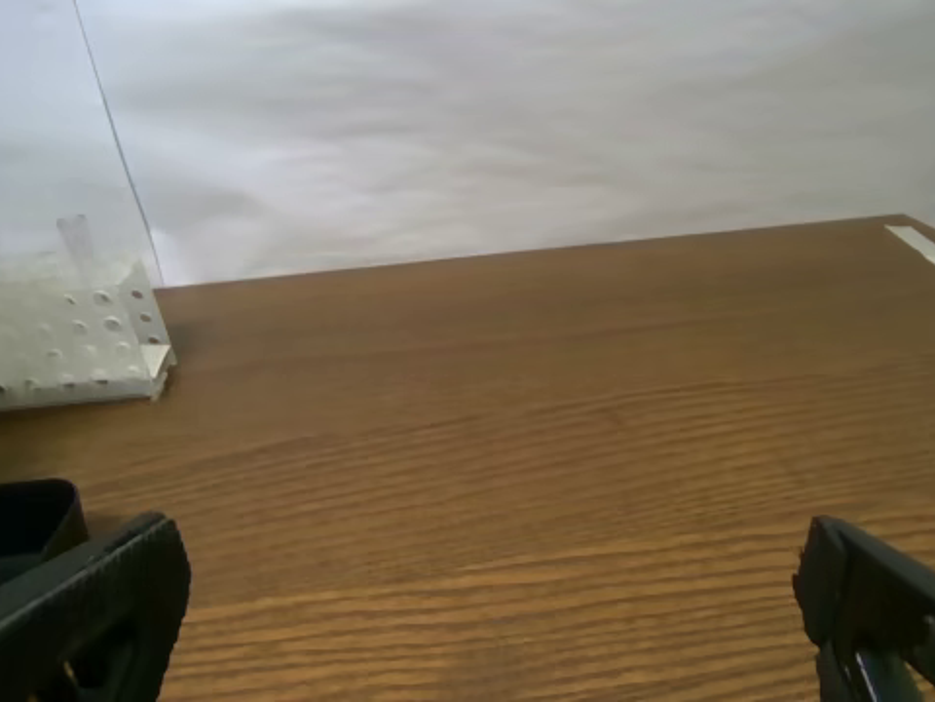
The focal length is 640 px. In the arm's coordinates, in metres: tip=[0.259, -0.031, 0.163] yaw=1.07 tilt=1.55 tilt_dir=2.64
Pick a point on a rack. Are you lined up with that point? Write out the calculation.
Rack: pixel (16, 342)
Spot straight below the gripper: below the image
Gap right in the image ≈ -0.323 m
Gap up in the image ≈ 0.291 m
Image right, in the arm's axes = (cos(yaw), sin(yaw)) = (cos(1.07), sin(1.07)) = (0.480, 0.877)
Image up, in the arm's axes = (-sin(yaw), cos(yaw)) = (-0.877, 0.480)
Move = gap right * image right + gap up * image up = -0.323 * (0.480, 0.877) + 0.291 * (-0.877, 0.480) = (-0.410, -0.144) m
Goal = tip + move = (0.259, -0.031) + (-0.410, -0.144) = (-0.151, -0.175) m
Distance to move = sqrt((-0.410)^2 + (-0.144)^2) = 0.435 m
Lined up (within 0.02 m)? 0.435 >= 0.02, so no
